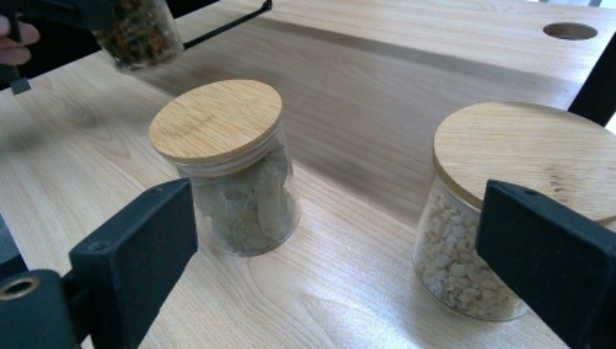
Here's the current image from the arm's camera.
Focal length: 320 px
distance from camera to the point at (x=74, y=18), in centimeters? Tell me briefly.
Looking through the camera, the point at (x=74, y=18) is about 22.4 cm away.
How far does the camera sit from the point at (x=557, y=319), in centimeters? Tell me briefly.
Measured from the camera, the point at (x=557, y=319) is 6.9 cm away.
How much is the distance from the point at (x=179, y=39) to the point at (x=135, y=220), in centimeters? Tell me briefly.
Straight-line distance, the point at (x=179, y=39) to the point at (x=135, y=220): 26.2 cm.
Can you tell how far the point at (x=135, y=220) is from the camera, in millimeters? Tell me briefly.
The distance between the lens and the point at (x=135, y=220) is 67 mm.
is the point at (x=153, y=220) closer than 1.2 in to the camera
No
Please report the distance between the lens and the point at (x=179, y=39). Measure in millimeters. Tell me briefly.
The distance from the camera to the point at (x=179, y=39) is 281 mm.
